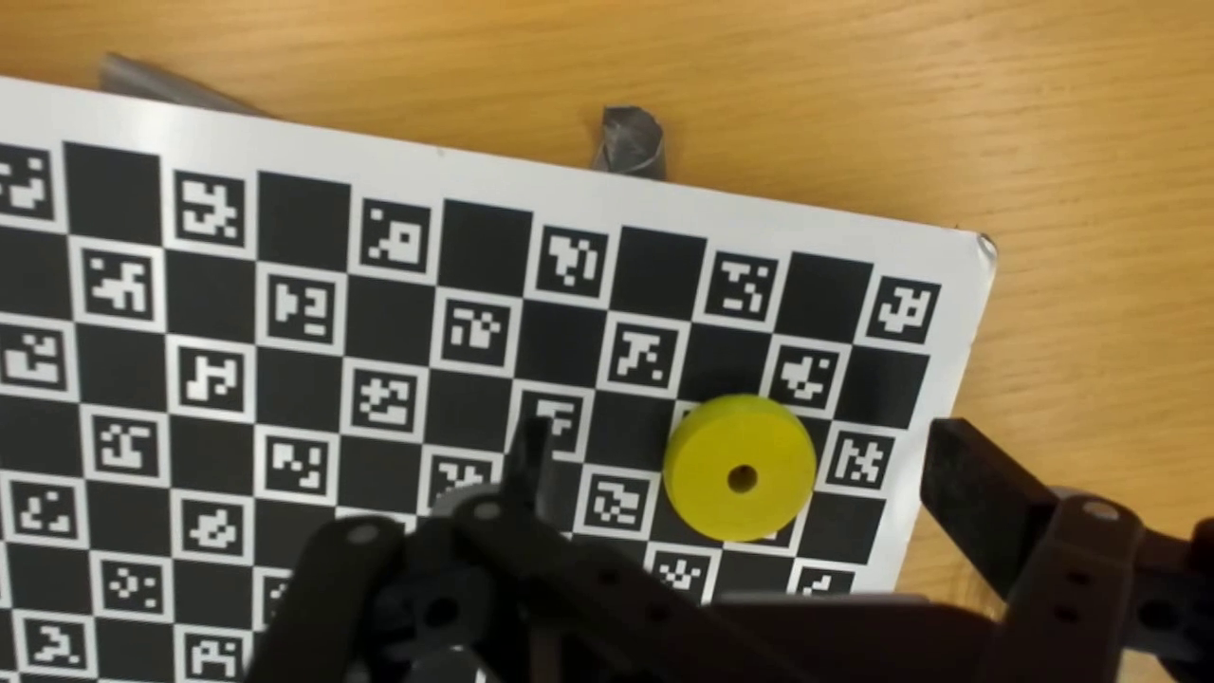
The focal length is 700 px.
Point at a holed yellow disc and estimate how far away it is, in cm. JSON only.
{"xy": [740, 468], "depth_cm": 17.2}
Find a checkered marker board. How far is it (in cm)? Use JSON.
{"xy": [305, 300], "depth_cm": 16.0}
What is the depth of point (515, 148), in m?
0.173
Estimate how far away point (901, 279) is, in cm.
16.4
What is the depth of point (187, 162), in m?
0.150
